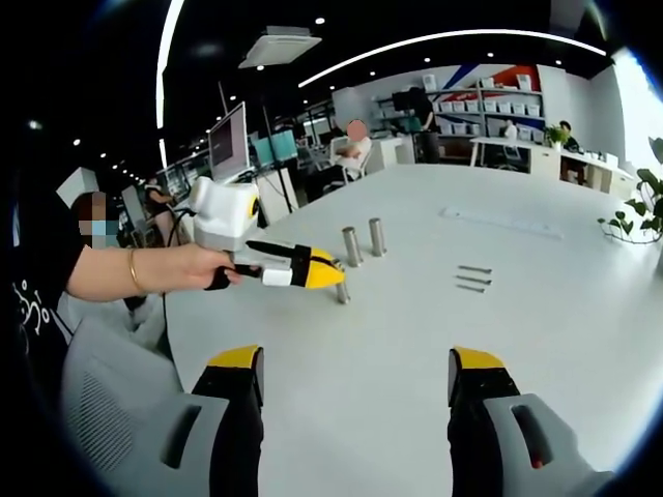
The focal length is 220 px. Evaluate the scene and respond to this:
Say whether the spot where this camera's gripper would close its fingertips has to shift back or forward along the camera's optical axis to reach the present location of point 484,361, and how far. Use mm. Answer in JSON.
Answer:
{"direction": "back", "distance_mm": 49}

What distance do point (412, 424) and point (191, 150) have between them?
5974 mm

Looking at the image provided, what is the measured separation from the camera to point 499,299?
0.227 meters

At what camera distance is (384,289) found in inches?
11.82

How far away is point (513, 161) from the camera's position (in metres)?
2.900

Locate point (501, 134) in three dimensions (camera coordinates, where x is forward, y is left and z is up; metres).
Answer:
(3.286, -3.356, 2.552)

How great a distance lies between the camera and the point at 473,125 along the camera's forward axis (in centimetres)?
366.4

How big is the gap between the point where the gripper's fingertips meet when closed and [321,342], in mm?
127

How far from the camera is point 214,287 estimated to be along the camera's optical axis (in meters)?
0.239

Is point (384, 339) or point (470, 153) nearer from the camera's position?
point (384, 339)

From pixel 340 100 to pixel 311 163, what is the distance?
282.1cm

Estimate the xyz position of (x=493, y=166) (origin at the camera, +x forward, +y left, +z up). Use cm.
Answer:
(320.7, -279.4, 164.1)

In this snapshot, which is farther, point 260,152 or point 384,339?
point 260,152

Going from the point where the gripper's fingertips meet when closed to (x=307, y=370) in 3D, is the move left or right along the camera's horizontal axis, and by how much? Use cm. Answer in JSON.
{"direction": "left", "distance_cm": 4.4}

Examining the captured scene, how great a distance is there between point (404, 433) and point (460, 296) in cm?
18.2

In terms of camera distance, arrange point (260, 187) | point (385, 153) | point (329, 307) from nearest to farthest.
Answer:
1. point (329, 307)
2. point (260, 187)
3. point (385, 153)

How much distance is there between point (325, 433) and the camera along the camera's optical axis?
0.146 metres

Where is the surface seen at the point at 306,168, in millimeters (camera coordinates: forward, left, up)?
(4419, 821, 1825)

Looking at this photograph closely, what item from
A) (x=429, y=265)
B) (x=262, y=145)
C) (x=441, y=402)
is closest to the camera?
(x=441, y=402)

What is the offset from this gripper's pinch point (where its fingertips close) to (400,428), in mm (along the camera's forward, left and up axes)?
(13, -43, -86)

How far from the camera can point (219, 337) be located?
0.886 feet

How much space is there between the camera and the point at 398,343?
22.0 cm

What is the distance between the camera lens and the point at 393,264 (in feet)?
1.134

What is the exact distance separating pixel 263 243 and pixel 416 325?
20.7cm

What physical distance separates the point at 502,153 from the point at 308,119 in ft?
16.517

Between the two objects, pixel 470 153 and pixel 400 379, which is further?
pixel 470 153

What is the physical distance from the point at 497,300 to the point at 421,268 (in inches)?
5.04
